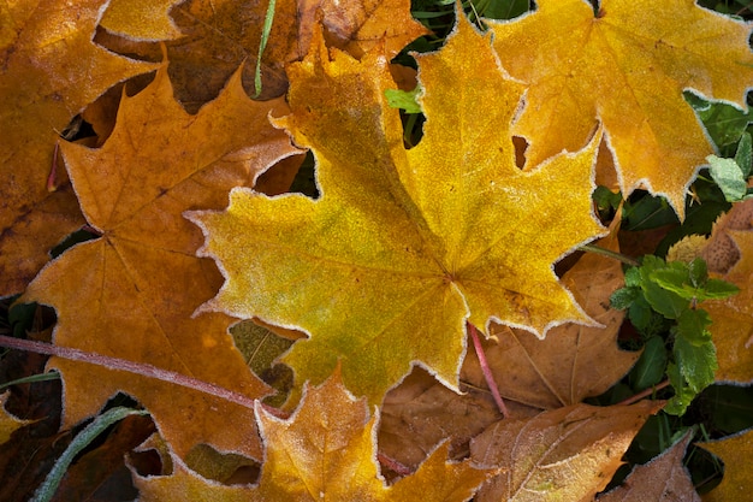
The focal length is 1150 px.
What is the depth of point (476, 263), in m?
0.372
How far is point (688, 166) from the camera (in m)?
0.384
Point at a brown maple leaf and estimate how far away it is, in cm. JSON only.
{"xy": [160, 260], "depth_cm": 38.5}
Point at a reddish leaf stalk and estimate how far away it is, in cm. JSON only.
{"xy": [487, 371], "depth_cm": 39.3}
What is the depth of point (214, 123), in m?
0.380
